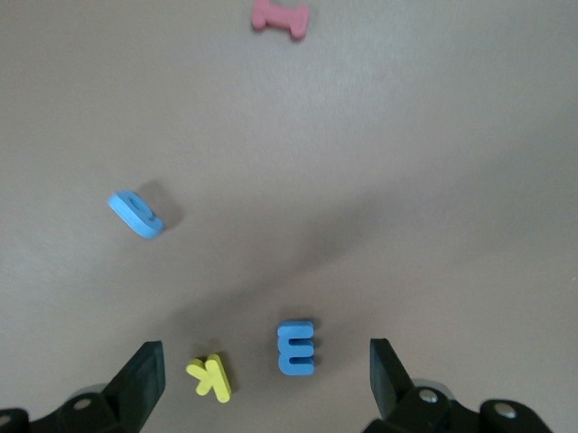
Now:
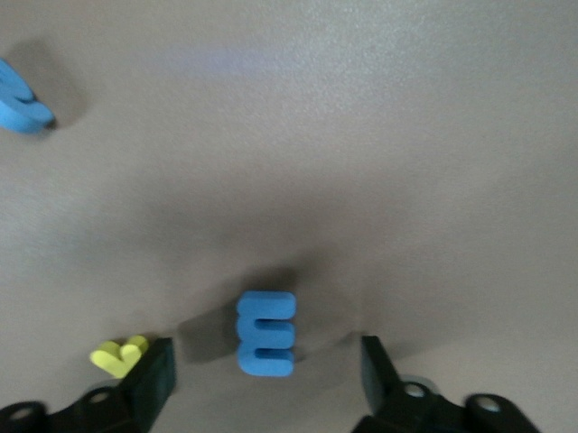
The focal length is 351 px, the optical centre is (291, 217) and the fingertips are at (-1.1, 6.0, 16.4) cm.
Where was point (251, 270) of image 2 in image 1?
[285, 308]
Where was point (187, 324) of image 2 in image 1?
[245, 344]
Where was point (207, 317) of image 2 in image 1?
[258, 339]
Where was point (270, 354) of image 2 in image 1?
[299, 360]
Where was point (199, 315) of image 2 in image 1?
[253, 338]
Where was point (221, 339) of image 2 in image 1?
[268, 353]
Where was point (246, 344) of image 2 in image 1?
[283, 355]
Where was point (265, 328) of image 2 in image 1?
[295, 344]
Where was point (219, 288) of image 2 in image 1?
[265, 321]
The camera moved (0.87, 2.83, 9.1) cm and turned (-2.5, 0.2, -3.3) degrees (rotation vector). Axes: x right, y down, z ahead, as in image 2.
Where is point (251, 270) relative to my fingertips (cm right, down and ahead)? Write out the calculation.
In image 1: (285, 308)
Lens distortion: small
Corrected for the turn = (285, 308) rotated by (2.5, -0.2, 3.3) degrees = (279, 291)
Parallax in x = 279 - 251 = 28 px
Pixels from centre = 279 - 291 = -12 px
Depth = (focal length * move right - pixels from centre * move ahead) / parallax = (351 * 0.87 - (-12) * 9.1) / 28 = (305.37 - (-109.2)) / 28 = 414.57 / 28 = 14.8 cm
Right of the camera = (x - centre x) * depth / focal length = (251 - 291) * 14.8 / 351 = -1.7 cm
Down from the camera = (y - centre y) * depth / focal length = (270 - 217) * 14.8 / 351 = 2.2 cm
Offset = (right, down, depth) - fingertips = (-1.7, 2.2, 14.8) - (-1.1, 6.0, 16.4) = (-0.6, -3.8, -1.6) cm
Between the fingers? no
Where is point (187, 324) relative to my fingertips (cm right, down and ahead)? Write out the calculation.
In image 1: (245, 344)
Lens distortion: small
Corrected for the turn = (245, 344) rotated by (2.5, -0.2, 3.3) degrees = (238, 324)
Parallax in x = 238 - 187 = 51 px
Pixels from centre = 238 - 291 = -53 px
Depth = (focal length * move right - pixels from centre * move ahead) / parallax = (351 * 0.87 - (-53) * 9.1) / 51 = (305.37 - (-482.3)) / 51 = 787.67 / 51 = 15.4 cm
Right of the camera = (x - centre x) * depth / focal length = (187 - 291) * 15.4 / 351 = -4.6 cm
Down from the camera = (y - centre y) * depth / focal length = (324 - 217) * 15.4 / 351 = 4.7 cm
Offset = (right, down, depth) - fingertips = (-4.6, 4.7, 15.4) - (-1.1, 6.0, 16.4) = (-3.5, -1.3, -1.0) cm
Between the fingers? maybe
